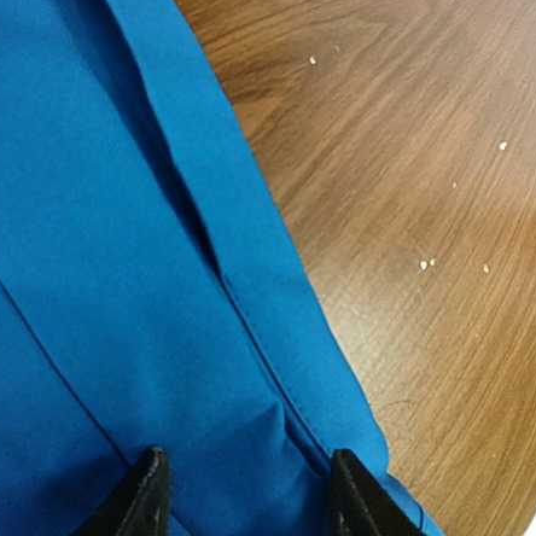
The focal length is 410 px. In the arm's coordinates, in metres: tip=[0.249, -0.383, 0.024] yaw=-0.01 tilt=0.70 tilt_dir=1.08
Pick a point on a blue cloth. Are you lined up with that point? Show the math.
Blue cloth: pixel (29, 258)
Where the gripper would land if it went straight down: (233, 456)
Offset right in the image: about -0.056 m
Offset up in the image: about 0.051 m
Image right, in the arm's axes = (cos(yaw), sin(yaw)) = (cos(-0.01), sin(-0.01)) = (1.000, -0.010)
Image up, in the arm's axes = (-sin(yaw), cos(yaw)) = (0.010, 1.000)
Move = offset right * image right + offset up * image up = -0.056 * (1.000, -0.010) + 0.051 * (0.010, 1.000) = (-0.055, 0.052) m
Goal = tip + move = (0.249, -0.383) + (-0.055, 0.052) = (0.194, -0.331) m
Length of the move = sqrt((-0.055)^2 + 0.052^2) = 0.076 m
Lined up (within 0.02 m)? 0.076 >= 0.02, so no
